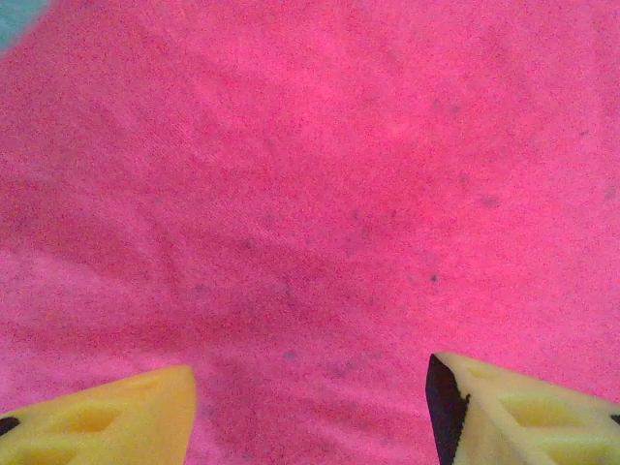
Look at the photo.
The camera sees the spot at (153, 356) at a depth of 114 mm.
The camera sees the spot at (275, 229) at a depth of 117 mm.
The camera sees the spot at (433, 307) at a depth of 133 mm.
The camera sees the spot at (439, 215) at a depth of 129 mm.
The camera sees the spot at (15, 72) at a depth of 97 mm.
The camera sees the spot at (86, 451) at a depth of 57 mm.
From where the picture was taken, the spot at (233, 373) is about 121 mm away.
Taking depth into account, the spot at (15, 72) and the spot at (433, 307) are 142 mm apart.
